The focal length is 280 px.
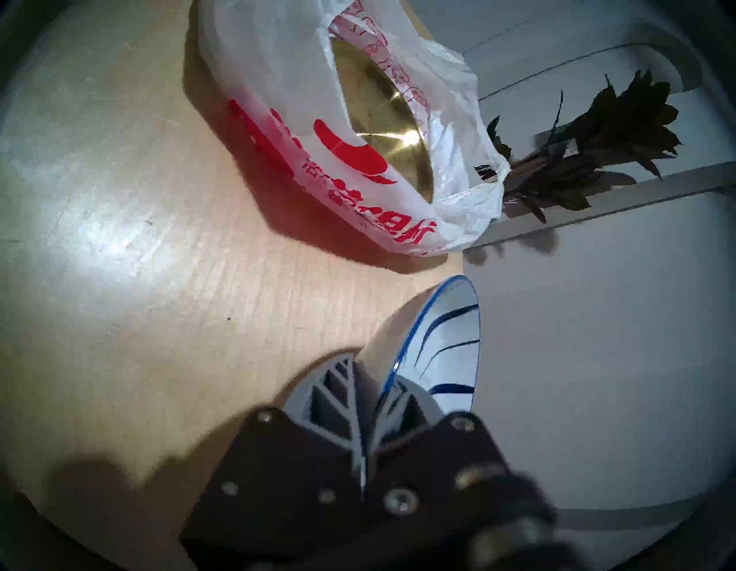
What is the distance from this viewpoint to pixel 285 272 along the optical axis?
0.671 ft

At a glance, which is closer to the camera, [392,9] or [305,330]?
[305,330]

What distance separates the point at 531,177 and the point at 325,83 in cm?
145.2

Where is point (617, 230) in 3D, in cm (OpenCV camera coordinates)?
(124.3, -26.0, 118.2)

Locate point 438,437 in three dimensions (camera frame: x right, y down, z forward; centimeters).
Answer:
(1.9, 3.9, 6.8)

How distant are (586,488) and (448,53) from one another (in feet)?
4.696

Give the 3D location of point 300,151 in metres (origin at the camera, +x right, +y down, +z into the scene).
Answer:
(-0.042, -0.087, 0.179)

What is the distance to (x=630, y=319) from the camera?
1035mm

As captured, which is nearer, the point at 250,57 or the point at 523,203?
the point at 250,57

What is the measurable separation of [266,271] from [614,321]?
1486 mm

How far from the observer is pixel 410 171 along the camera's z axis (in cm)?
36.2

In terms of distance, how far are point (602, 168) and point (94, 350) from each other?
1.719 meters

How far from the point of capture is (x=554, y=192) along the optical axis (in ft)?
4.002

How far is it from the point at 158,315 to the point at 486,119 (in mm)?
2346

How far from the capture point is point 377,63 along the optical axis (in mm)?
347

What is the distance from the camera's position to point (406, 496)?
52mm

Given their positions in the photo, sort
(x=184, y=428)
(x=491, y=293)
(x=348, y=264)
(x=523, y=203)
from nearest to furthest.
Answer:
(x=184, y=428)
(x=348, y=264)
(x=523, y=203)
(x=491, y=293)

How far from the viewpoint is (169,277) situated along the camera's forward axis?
145 millimetres

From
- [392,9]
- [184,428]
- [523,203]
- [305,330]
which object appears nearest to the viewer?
[184,428]

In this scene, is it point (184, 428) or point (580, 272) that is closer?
point (184, 428)

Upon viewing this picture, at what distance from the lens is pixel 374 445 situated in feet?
0.238

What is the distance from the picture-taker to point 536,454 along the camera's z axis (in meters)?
1.047

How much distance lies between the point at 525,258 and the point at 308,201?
155.4cm
